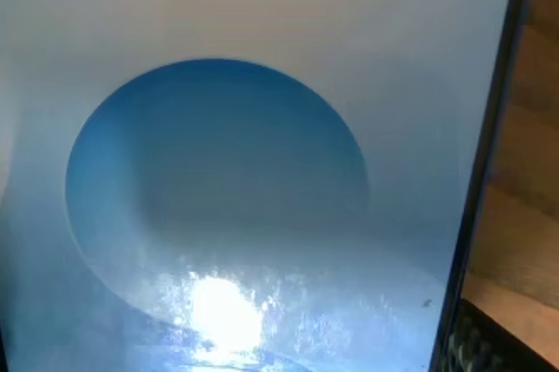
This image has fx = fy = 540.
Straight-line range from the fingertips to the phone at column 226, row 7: 2.3 in.
